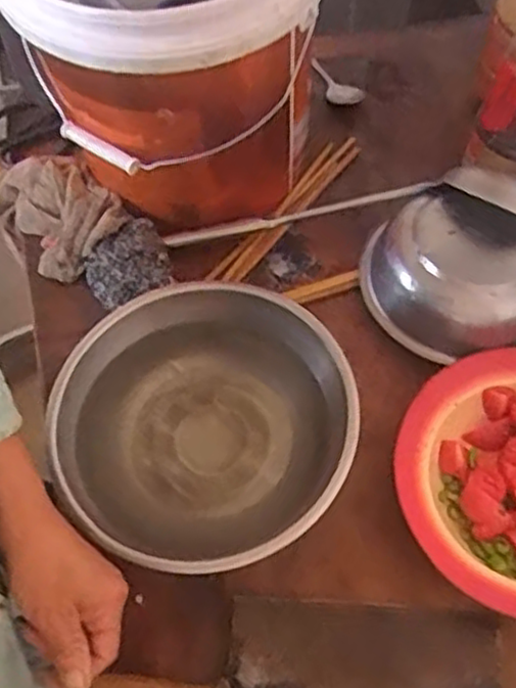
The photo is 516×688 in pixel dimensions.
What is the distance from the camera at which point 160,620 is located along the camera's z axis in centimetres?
57.5

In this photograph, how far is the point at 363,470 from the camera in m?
0.61

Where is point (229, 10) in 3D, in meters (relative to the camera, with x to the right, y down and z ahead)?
(-0.020, -0.236, 0.534)

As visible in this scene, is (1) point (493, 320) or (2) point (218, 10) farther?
(1) point (493, 320)

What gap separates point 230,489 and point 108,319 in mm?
171

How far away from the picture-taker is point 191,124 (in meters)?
0.61

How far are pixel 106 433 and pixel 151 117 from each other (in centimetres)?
26.5

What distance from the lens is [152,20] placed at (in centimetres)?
53.4

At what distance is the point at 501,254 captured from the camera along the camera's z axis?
615 mm

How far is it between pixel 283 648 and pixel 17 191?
0.50m

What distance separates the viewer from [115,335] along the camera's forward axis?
616 mm

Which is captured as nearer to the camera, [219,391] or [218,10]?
[218,10]

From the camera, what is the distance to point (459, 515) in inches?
22.78

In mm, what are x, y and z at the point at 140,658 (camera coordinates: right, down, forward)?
(-89, 241, 567)

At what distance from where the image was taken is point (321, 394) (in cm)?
61.3

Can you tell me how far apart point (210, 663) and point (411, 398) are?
0.27m

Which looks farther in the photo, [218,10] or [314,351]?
[314,351]

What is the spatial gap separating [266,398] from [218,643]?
19.8 cm

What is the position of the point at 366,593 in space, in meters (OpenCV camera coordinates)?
(0.085, 0.195, 0.567)

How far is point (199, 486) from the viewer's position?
1.994ft

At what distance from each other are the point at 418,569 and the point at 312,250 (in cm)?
31.7
